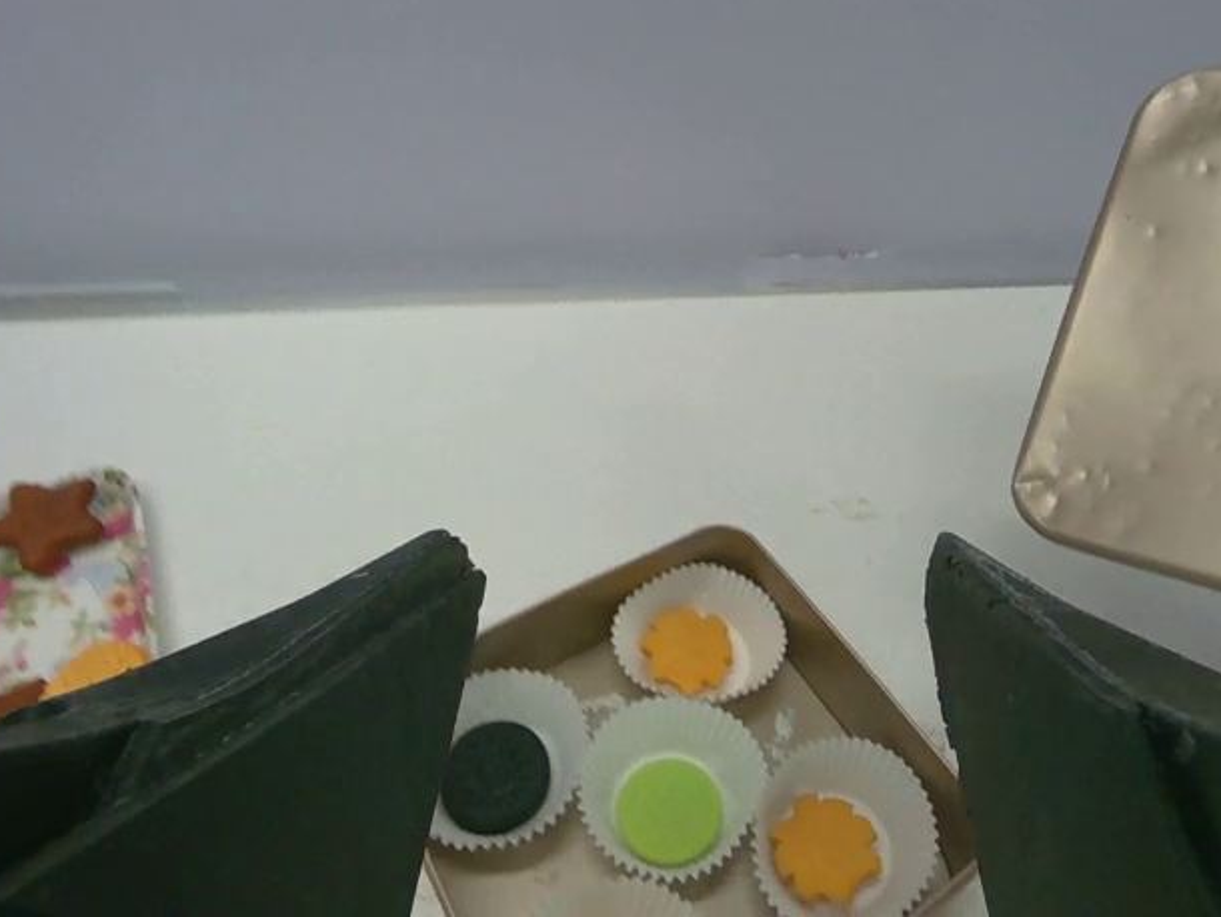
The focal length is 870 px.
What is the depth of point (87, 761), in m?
0.06
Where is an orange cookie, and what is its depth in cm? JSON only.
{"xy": [687, 645], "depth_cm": 41.0}
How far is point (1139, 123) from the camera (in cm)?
31.6
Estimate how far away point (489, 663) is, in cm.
38.0
